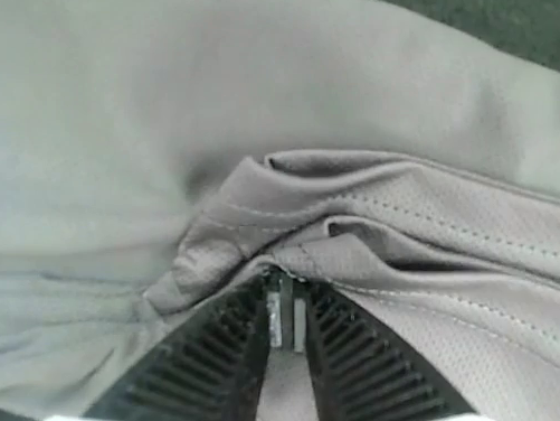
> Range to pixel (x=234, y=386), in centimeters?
10.5 cm
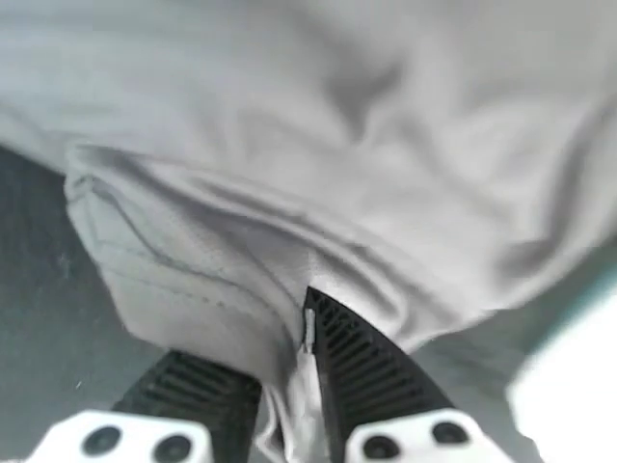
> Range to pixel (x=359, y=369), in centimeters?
10.0 cm
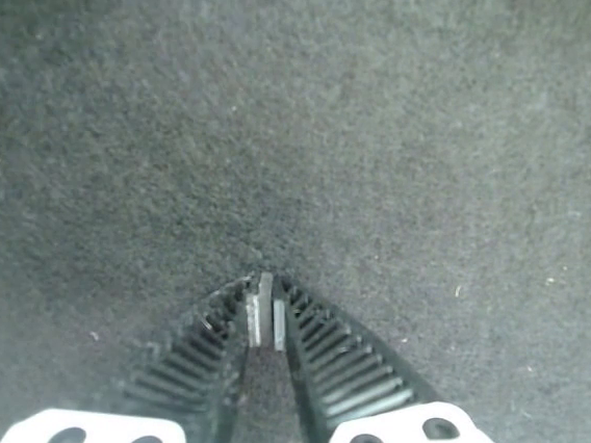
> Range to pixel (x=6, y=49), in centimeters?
10.8 cm
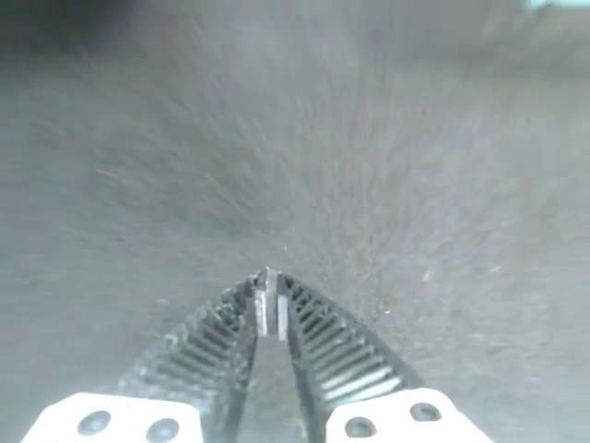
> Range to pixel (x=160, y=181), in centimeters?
14.3 cm
